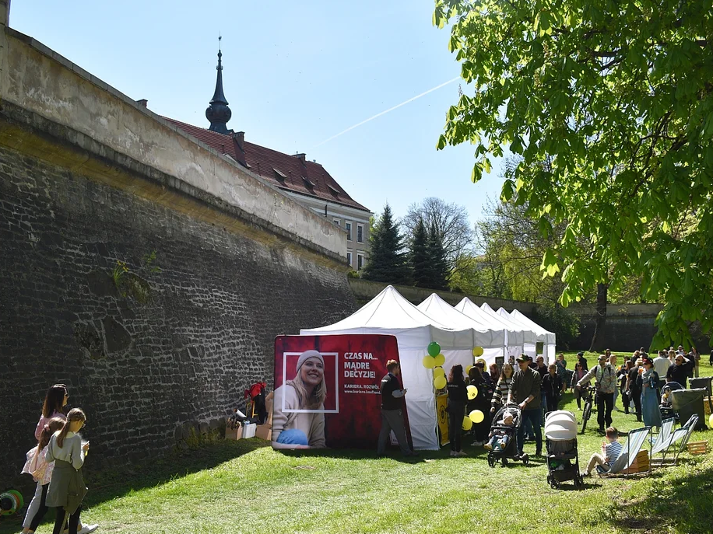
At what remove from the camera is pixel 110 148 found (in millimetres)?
12142

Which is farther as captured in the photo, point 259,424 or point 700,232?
point 259,424

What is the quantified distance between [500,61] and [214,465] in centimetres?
773

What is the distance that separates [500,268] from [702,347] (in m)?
14.1

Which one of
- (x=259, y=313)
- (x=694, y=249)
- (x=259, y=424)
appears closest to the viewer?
(x=694, y=249)

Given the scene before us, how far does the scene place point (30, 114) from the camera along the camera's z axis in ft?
33.2

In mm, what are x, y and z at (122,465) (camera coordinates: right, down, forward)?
(-3662, 3120, 10835)

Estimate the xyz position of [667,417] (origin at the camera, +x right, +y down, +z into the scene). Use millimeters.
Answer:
(6014, 2906, 13354)

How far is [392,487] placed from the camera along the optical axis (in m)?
9.10

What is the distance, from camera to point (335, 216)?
57.1 meters

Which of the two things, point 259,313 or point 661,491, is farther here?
point 259,313

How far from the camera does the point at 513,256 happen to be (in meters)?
39.5

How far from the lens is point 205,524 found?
7.42 meters

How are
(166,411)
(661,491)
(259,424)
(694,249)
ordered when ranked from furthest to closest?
(259,424), (166,411), (661,491), (694,249)

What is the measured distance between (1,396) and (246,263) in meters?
9.34

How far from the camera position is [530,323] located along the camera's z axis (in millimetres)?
26272

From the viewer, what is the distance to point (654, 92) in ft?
25.3

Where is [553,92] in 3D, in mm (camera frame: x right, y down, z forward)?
(1914, -1698, 6724)

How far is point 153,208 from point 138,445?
4804 mm

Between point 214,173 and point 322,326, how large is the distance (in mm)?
8199

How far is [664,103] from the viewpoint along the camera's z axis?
6.48 meters

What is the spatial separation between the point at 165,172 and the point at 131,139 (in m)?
1.22

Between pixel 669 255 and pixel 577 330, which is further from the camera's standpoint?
pixel 577 330
